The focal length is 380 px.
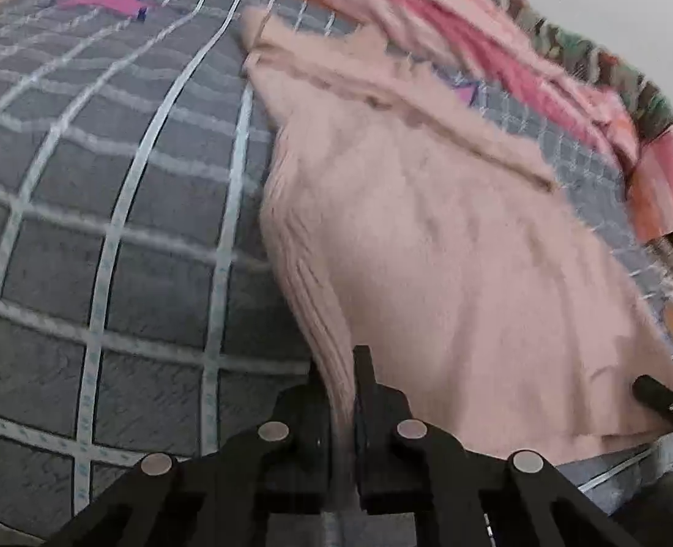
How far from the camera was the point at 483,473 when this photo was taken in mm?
68

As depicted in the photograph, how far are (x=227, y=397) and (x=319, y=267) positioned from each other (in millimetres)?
54

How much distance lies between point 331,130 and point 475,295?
122 millimetres

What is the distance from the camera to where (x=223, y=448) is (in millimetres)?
71

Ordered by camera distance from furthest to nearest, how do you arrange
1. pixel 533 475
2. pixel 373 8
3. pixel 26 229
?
pixel 373 8 > pixel 26 229 > pixel 533 475

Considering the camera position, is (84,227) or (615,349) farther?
(615,349)

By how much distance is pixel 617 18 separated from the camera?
22.32 inches

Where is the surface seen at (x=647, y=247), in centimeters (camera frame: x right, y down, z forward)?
(70.4, -5.2, 63.7)

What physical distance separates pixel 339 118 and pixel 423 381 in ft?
0.561

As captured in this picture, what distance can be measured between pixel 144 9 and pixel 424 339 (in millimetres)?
399

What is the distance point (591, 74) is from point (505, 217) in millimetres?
712

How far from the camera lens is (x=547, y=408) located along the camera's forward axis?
0.156 m

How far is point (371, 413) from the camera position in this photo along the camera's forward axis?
0.086 m

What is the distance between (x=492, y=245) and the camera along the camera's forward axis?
7.64 inches

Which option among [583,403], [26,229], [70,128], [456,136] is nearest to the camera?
[26,229]

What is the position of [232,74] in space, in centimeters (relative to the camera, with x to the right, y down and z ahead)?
(-7.2, -13.6, 22.7)

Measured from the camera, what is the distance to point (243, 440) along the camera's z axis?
0.074 meters

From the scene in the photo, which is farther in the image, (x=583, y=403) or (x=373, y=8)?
(x=373, y=8)

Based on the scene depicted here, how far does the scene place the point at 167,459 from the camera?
2.58 inches

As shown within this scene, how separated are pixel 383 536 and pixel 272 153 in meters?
0.169

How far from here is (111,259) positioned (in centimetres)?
11.4

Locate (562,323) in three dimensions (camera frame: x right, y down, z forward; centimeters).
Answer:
(12.9, 2.9, 18.7)

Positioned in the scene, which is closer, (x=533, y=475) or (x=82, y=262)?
(x=533, y=475)
